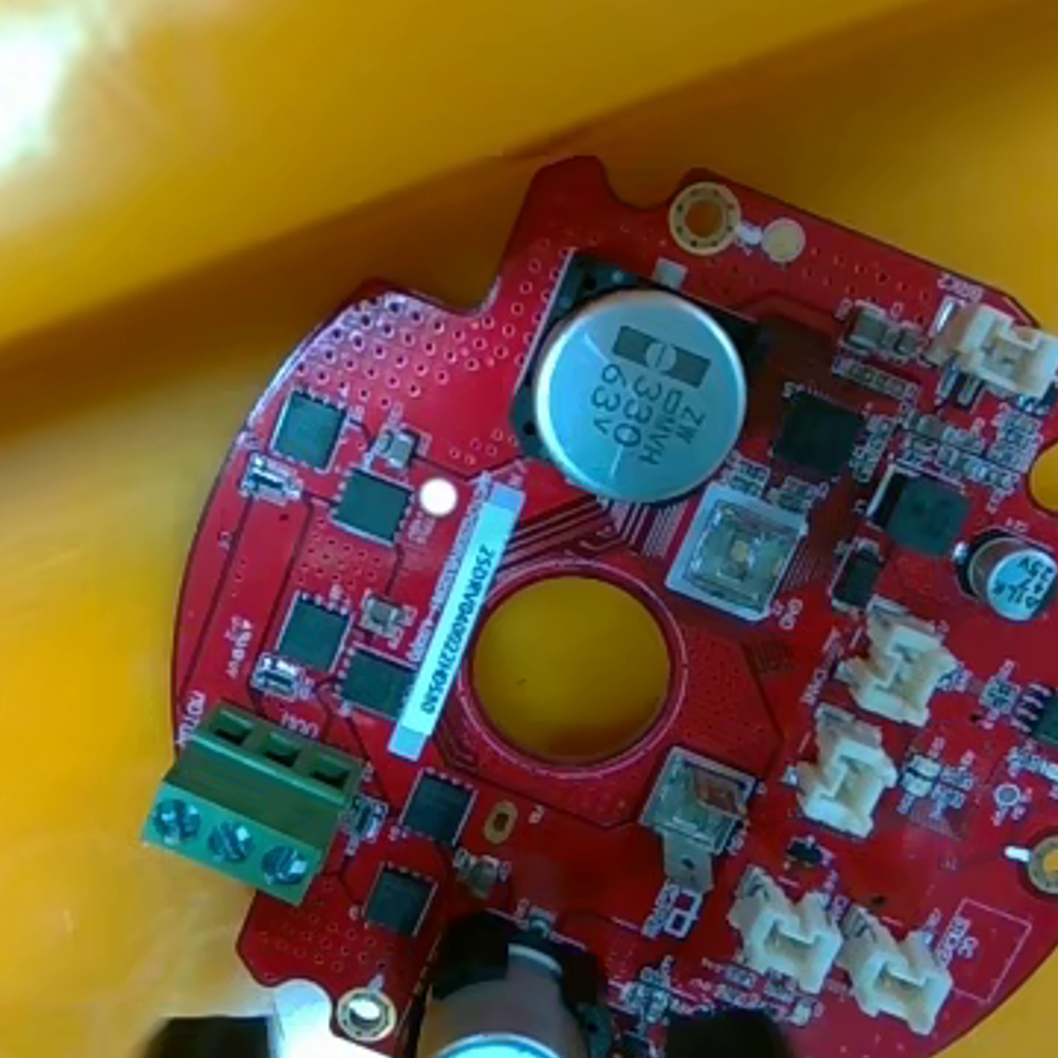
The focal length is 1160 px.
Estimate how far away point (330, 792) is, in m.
0.102
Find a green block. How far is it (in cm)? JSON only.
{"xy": [254, 803], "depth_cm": 9.8}
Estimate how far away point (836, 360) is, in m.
0.098
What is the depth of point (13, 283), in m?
0.102
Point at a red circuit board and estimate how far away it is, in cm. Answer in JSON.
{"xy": [956, 841], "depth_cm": 10.8}
